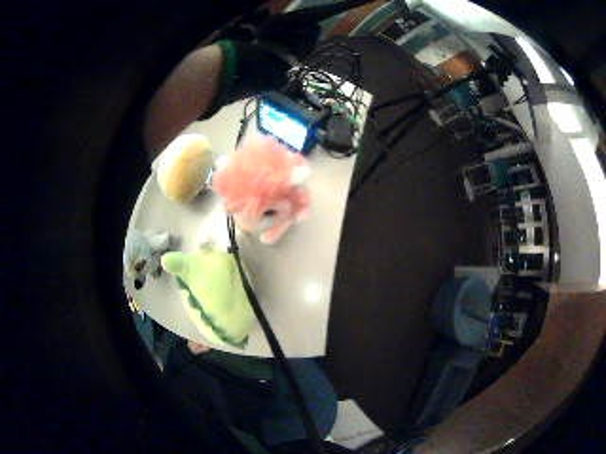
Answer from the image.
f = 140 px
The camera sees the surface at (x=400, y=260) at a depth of 45 in.
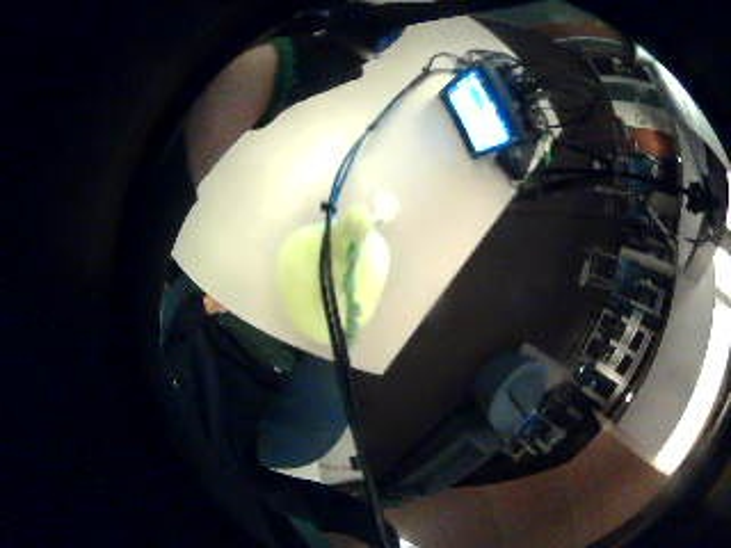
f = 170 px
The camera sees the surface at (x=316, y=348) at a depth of 10 in.
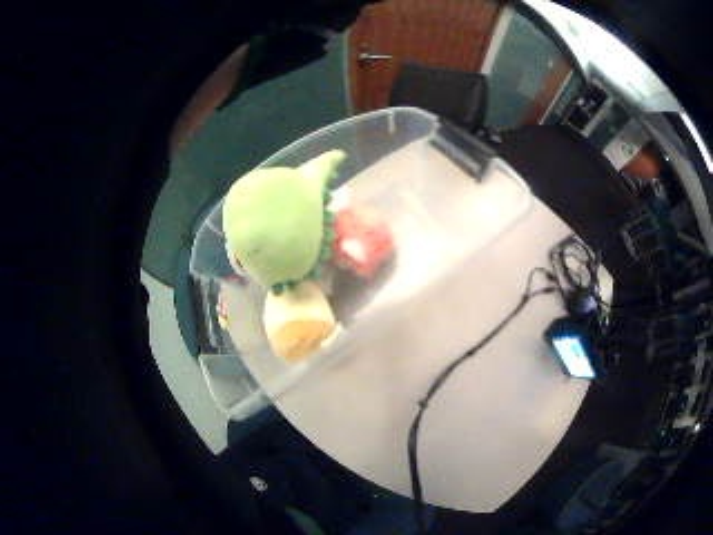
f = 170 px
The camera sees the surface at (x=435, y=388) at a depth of 9 in.
